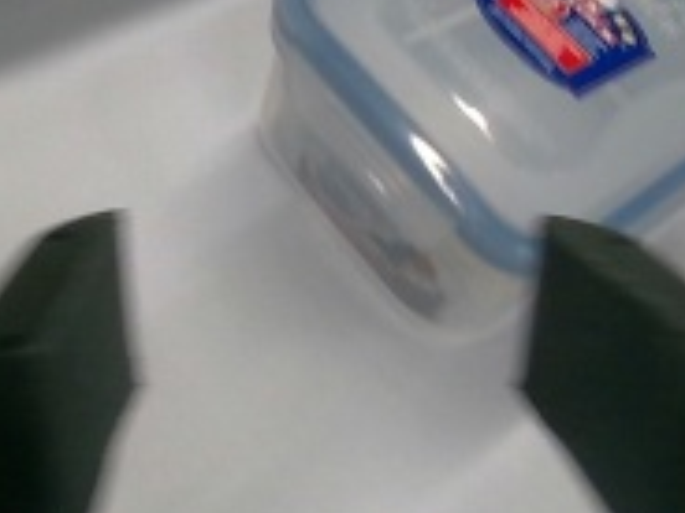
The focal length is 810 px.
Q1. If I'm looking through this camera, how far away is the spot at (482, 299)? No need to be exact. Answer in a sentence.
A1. The spot at (482, 299) is at a depth of 18 centimeters.

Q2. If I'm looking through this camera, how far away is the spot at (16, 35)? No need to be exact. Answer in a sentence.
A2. The spot at (16, 35) is at a depth of 21 centimeters.

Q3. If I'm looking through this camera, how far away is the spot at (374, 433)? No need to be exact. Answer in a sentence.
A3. The spot at (374, 433) is at a depth of 18 centimeters.

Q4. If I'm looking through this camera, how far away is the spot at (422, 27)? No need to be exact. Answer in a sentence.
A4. The spot at (422, 27) is at a depth of 18 centimeters.

